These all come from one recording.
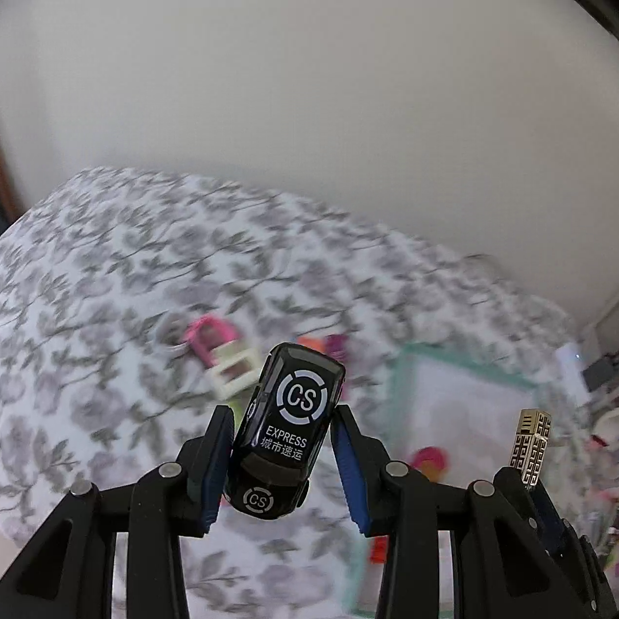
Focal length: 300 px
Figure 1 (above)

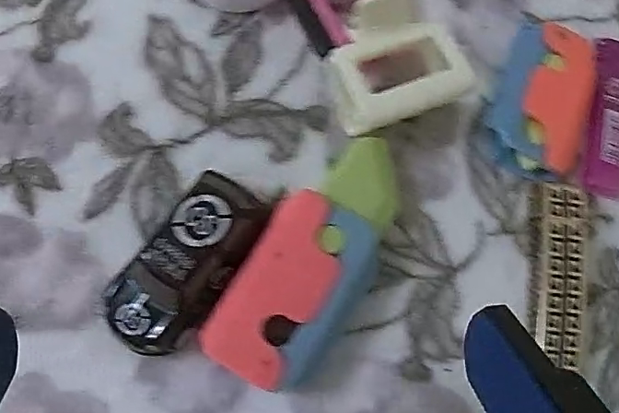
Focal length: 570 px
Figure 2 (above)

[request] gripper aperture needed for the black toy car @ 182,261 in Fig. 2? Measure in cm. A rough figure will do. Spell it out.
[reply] Three centimetres
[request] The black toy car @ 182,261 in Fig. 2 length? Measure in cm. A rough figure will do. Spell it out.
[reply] Seven centimetres
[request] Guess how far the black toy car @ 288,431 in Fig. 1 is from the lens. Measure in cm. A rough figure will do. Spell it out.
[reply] Ten centimetres
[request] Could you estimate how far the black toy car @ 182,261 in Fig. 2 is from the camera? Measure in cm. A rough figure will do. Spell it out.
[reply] Nineteen centimetres
